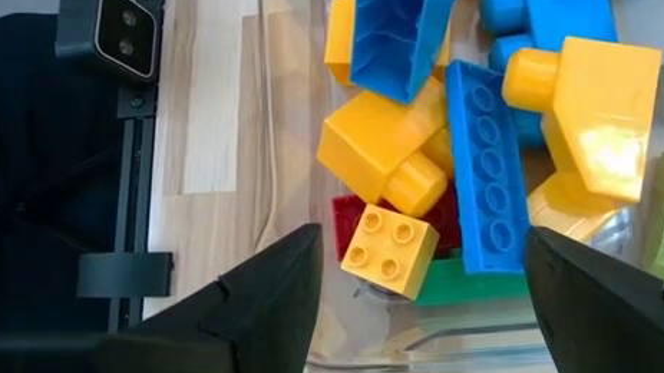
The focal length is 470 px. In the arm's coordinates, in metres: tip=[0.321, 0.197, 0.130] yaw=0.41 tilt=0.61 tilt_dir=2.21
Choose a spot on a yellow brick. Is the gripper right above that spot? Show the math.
Yellow brick: at (392, 246)
Going straight down, the gripper lands at: (443, 261)
Gap right in the picture ≈ -0.020 m
Gap up in the picture ≈ 0.006 m
Picture right, in the arm's axes = (cos(yaw), sin(yaw)) = (cos(0.41), sin(0.41)) = (0.917, 0.399)
Picture up, in the arm's axes = (-sin(yaw), cos(yaw)) = (-0.399, 0.917)
Move = gap right × picture right + gap up × picture up = -0.020 × (0.917, 0.399) + 0.006 × (-0.399, 0.917) = (-0.021, -0.002) m
New position = tip + move = (0.321, 0.197) + (-0.021, -0.002) = (0.300, 0.195) m
Length of the move = √((-0.021)² + (-0.002)²) = 0.021 m
Lined up (within 0.02 m)? 0.021 ≥ 0.02, so no
